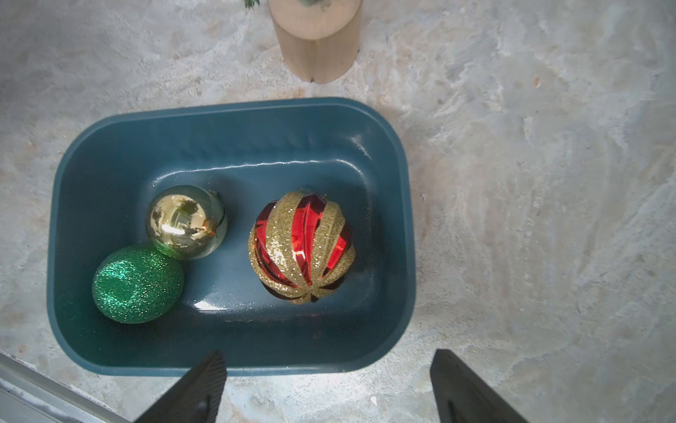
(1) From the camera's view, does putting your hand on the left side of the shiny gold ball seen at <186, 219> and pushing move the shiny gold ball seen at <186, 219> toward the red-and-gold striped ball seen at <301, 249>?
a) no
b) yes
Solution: b)
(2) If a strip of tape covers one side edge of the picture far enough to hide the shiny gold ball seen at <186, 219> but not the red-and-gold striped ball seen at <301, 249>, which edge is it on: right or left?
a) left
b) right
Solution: a)
